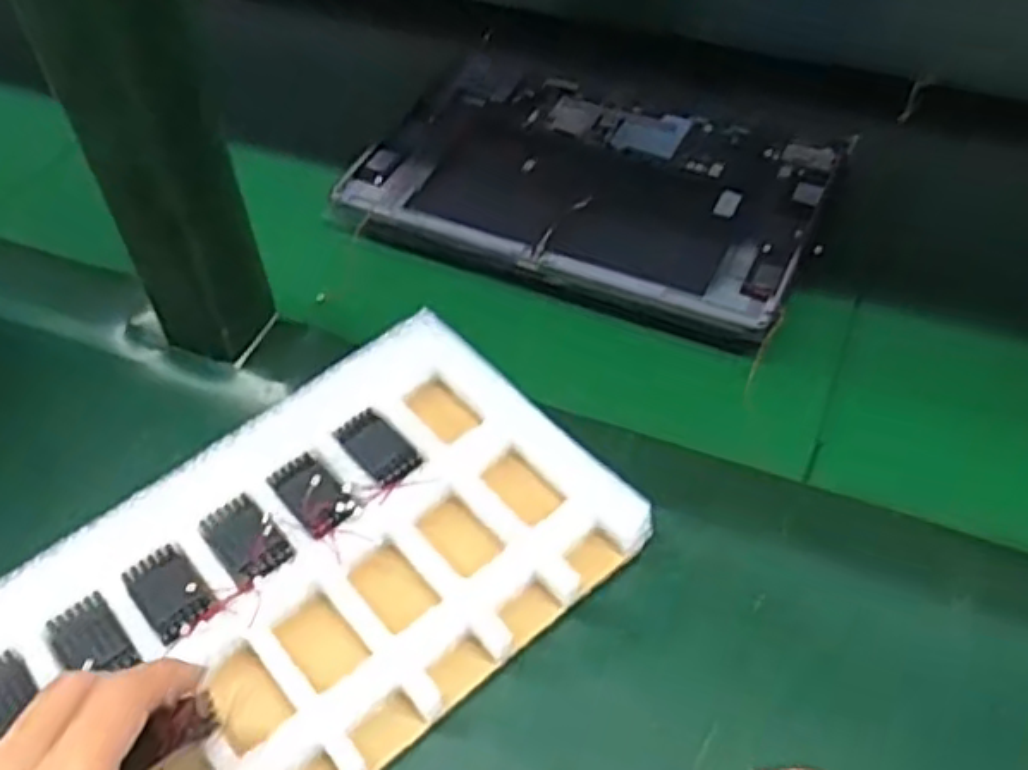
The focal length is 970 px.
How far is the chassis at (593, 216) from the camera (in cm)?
54.4
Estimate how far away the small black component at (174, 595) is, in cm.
38.8
